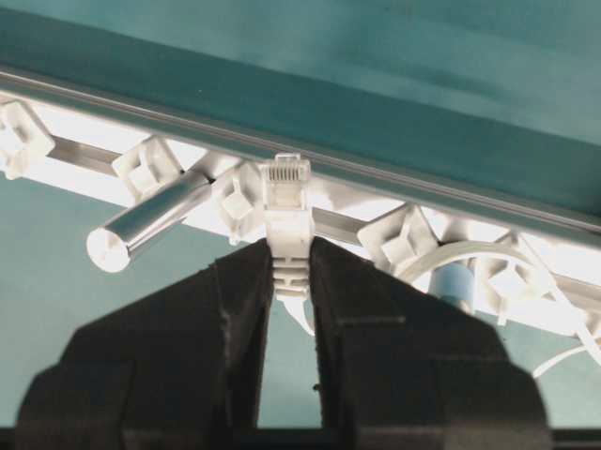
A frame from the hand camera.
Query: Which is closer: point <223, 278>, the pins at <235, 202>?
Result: point <223, 278>
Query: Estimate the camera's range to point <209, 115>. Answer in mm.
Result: 221
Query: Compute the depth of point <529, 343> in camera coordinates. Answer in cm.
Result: 21.4
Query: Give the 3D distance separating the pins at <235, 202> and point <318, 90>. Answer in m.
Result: 0.049
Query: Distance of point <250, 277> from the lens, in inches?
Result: 4.6
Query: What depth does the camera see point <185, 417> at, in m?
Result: 0.069
